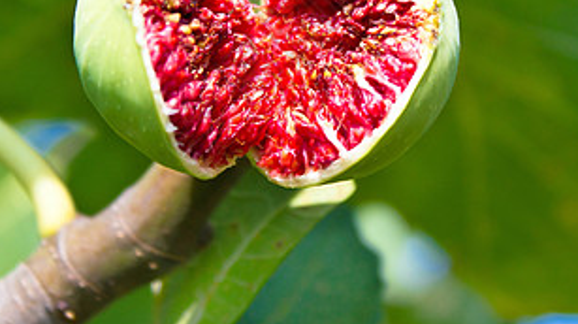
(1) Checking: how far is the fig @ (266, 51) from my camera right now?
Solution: 0.231 m
